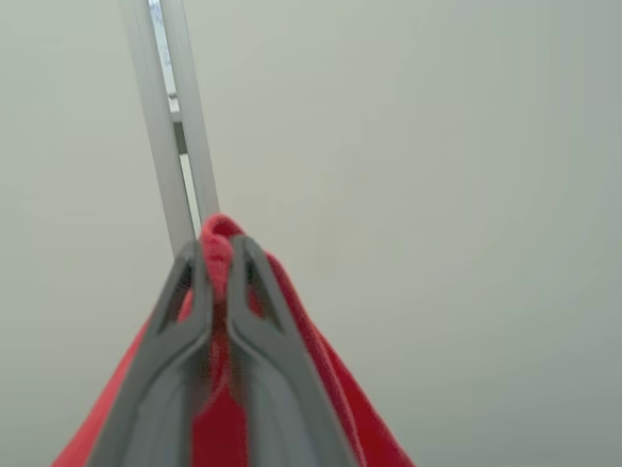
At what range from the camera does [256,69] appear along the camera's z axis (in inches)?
28.15

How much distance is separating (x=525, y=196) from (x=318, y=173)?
0.882 ft

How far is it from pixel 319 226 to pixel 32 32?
50.1 cm

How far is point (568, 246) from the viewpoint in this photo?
2.535 ft

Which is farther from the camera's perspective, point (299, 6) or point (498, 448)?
point (498, 448)

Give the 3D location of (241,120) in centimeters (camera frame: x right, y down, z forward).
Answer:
(-9.7, -15.8, 72.9)

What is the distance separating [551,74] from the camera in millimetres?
728

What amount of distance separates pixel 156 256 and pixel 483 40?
1.738 ft

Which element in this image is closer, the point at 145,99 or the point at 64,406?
the point at 145,99

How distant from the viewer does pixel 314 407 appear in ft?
0.229

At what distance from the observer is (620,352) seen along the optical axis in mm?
799

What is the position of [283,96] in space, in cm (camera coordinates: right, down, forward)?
(-3.9, -18.9, 72.4)

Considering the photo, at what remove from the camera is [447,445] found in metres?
0.824

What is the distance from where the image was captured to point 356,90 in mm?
725

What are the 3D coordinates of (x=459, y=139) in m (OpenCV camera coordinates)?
(0.190, -0.124, 0.742)

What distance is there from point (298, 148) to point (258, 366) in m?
0.678

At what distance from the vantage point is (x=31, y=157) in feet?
2.382

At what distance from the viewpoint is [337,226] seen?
763mm

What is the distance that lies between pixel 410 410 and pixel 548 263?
0.907 ft

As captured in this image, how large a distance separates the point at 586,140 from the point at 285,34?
408 mm
